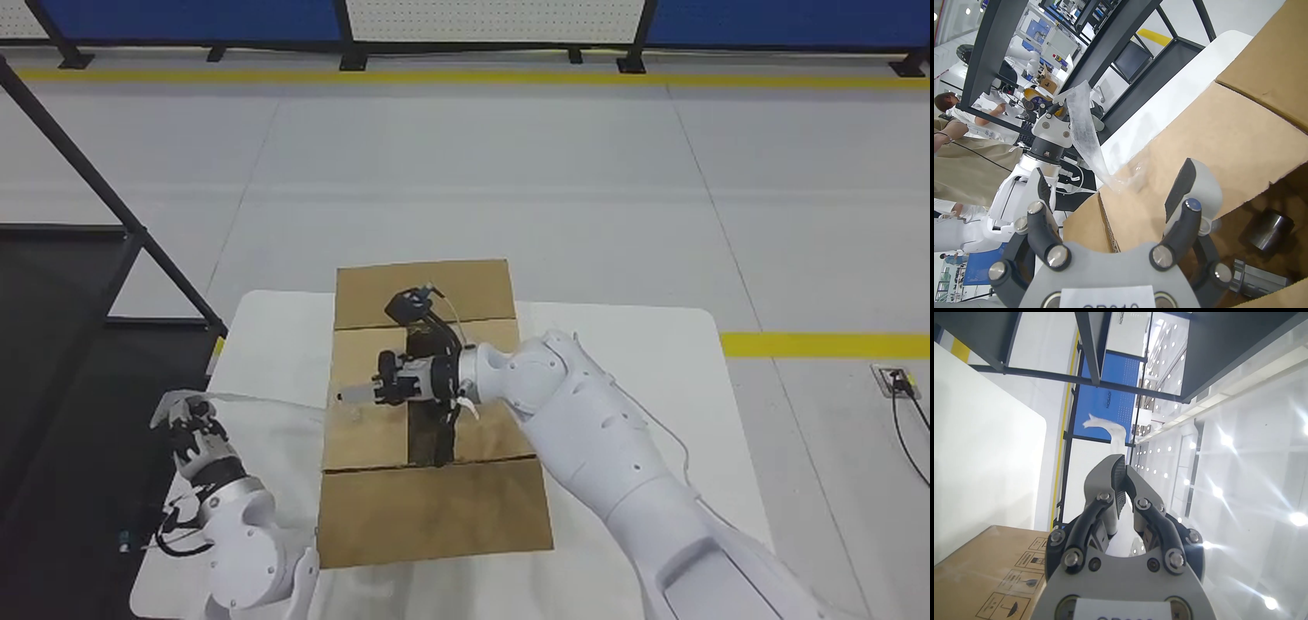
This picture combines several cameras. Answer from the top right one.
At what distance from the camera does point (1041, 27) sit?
2651 mm

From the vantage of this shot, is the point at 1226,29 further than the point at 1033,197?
Yes

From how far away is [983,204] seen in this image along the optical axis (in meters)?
0.53

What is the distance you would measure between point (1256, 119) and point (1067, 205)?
850 mm

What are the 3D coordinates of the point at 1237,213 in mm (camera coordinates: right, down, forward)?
(190, 94, 218)

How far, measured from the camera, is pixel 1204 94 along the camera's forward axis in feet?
0.54

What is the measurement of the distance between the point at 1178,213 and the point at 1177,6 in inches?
89.18

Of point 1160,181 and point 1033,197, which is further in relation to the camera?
point 1160,181

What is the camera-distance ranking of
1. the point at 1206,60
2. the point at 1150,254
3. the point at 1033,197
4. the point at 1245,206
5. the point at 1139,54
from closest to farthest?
the point at 1150,254, the point at 1033,197, the point at 1245,206, the point at 1206,60, the point at 1139,54

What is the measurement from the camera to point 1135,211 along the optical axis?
191 millimetres

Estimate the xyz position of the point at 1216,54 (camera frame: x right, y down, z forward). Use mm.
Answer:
(253, -262, 347)

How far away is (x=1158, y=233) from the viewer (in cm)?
16.2

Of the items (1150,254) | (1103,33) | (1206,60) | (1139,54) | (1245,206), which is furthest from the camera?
(1139,54)

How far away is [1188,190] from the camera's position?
0.274 feet

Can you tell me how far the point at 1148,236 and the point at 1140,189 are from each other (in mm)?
56

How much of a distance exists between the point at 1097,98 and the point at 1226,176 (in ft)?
6.43

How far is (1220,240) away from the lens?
0.714ft

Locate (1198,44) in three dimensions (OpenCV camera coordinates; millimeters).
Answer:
(379, -525, 638)

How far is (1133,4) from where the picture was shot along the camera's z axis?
1.740 feet

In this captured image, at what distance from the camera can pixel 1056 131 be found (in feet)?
0.85

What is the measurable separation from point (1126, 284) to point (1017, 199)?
0.25 m

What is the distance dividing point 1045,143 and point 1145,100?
665 millimetres
